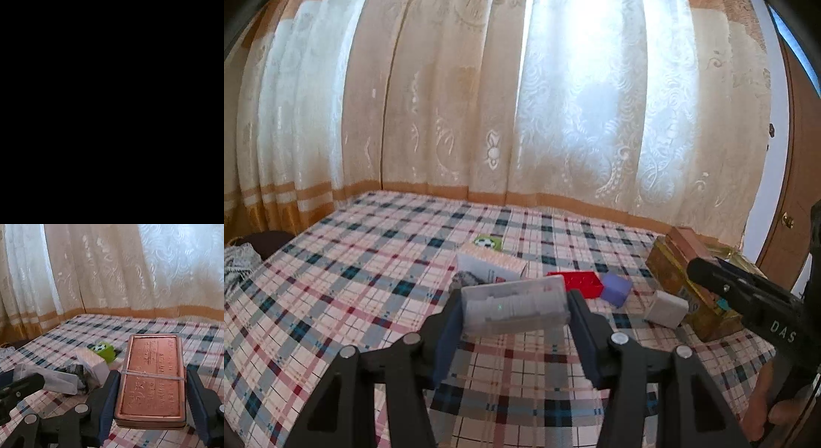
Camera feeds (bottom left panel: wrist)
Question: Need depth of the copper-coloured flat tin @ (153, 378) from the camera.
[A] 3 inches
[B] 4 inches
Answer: B

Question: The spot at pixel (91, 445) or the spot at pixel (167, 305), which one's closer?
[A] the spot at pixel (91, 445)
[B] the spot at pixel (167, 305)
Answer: A

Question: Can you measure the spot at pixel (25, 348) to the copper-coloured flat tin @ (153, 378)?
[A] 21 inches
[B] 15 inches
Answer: A

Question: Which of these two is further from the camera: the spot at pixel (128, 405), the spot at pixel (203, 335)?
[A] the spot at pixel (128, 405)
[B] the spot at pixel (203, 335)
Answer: B

